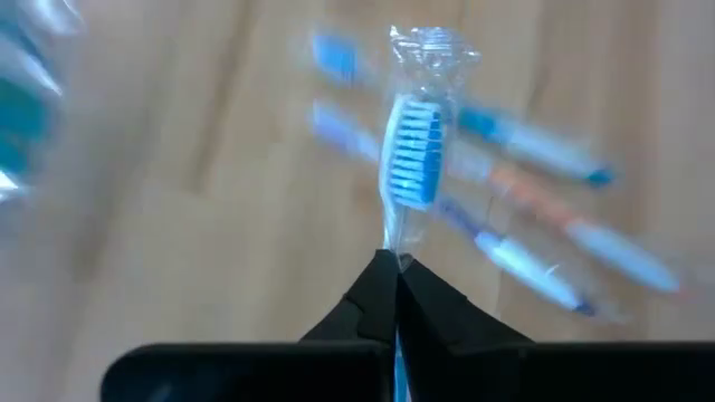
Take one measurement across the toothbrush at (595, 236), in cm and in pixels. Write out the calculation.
True size ≈ 18.3 cm
Edge pixels: (451, 154), (679, 285)
Apparent size = √((679 - 451)² + (285 - 154)²) = 263 px
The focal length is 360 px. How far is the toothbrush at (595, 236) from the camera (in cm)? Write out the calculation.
Distance from the camera = focal length × true size / apparent size = 360 × 18.3 / 263 = 25.0 cm
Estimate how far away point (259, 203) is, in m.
0.260
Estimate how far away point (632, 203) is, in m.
0.261
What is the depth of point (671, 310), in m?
0.247
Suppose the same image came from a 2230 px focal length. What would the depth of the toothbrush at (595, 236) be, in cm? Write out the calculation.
Distance from the camera = focal length × true size / apparent size = 2230 × 18.3 / 263 = 155.2 cm
